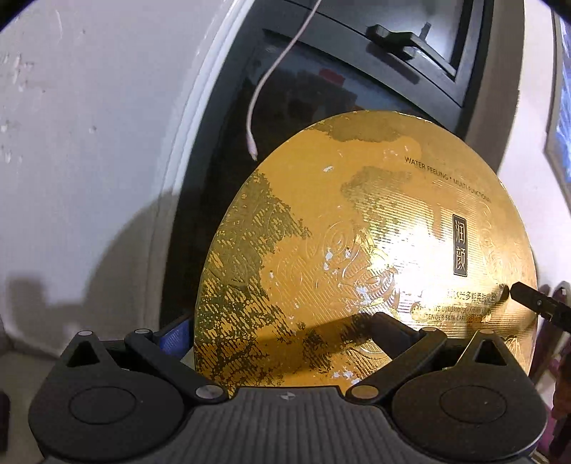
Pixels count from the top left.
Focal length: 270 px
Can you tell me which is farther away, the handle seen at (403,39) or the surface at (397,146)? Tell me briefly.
I'd go with the handle seen at (403,39).
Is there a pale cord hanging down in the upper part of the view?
Yes, a pale cord hangs down there.
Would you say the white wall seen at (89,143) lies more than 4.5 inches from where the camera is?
yes
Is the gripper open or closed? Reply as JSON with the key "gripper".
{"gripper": "closed"}
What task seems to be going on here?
The gripper seems to be handling a large, shiny gold, rounded object.
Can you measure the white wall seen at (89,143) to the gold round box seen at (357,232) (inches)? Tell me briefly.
~12.5 inches
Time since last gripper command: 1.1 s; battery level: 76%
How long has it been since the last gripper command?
1.1 s
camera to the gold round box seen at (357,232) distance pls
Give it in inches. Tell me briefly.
Depth: 6.0 inches.
